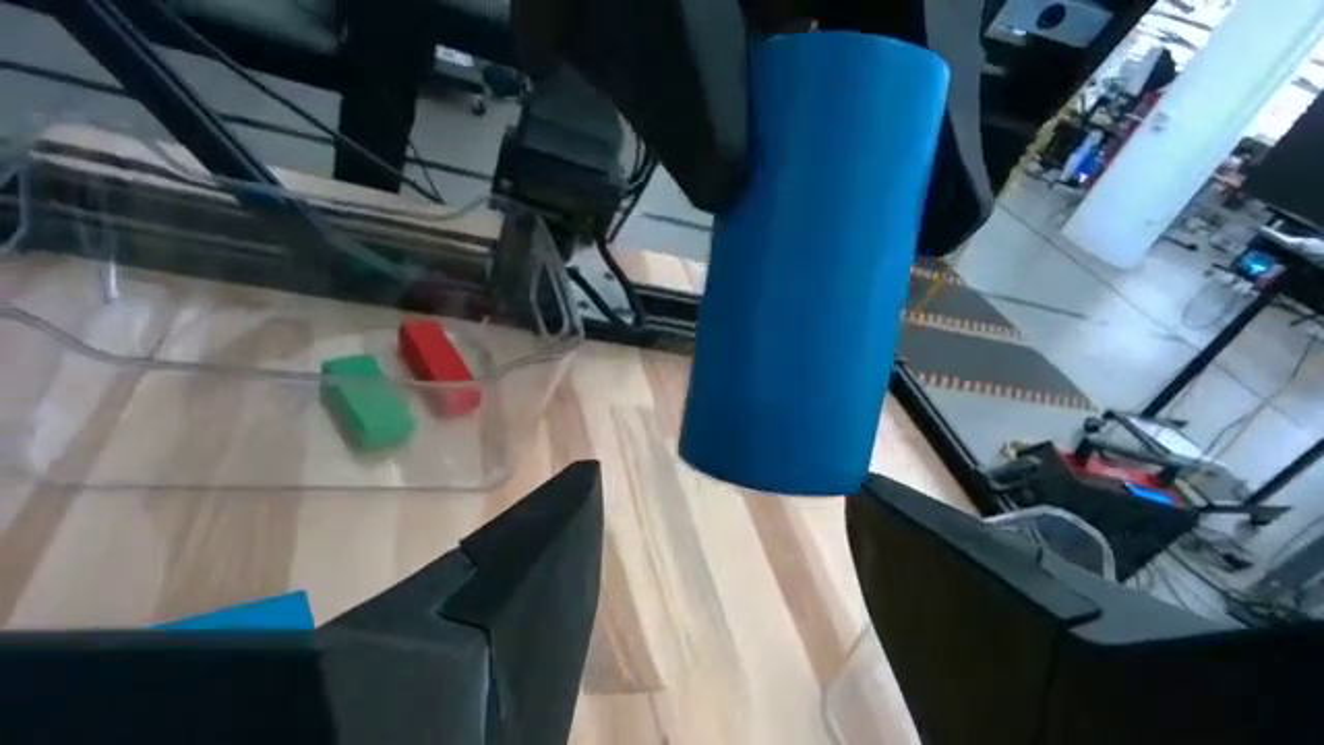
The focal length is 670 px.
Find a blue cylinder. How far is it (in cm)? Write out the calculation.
Location: (816, 236)
Edge pixels: (711, 240), (906, 280)
Size in pixels = √((906 - 711)² + (280 - 240)²) = 199 px
Real size ≈ 2.8 cm
Distance from the camera = focal length × real size / size in pixels = 670 × 2.8 / 199 = 9.4 cm
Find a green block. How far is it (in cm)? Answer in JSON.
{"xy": [365, 404], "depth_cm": 30.9}
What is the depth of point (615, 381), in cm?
51.1
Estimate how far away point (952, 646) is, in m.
0.08
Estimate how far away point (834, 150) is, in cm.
8.9
